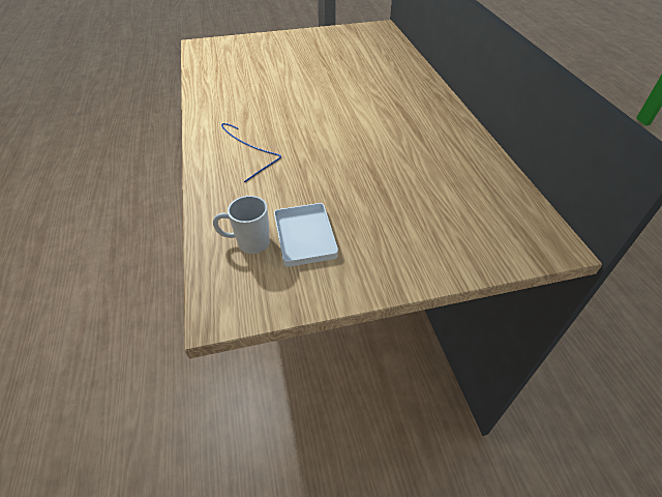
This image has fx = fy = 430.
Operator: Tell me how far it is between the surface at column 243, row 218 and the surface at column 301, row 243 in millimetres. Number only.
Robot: 122
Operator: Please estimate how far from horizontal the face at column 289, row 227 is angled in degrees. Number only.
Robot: 0
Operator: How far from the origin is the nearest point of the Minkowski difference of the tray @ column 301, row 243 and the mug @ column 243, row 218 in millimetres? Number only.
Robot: 17
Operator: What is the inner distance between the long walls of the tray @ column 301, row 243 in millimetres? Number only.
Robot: 101
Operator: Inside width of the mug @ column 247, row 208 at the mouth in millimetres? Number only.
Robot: 65
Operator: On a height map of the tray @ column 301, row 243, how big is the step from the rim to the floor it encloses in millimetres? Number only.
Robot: 15
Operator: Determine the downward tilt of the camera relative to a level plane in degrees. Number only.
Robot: 48
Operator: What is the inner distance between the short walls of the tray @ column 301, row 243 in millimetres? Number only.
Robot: 141
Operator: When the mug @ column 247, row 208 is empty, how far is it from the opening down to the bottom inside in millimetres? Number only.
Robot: 86
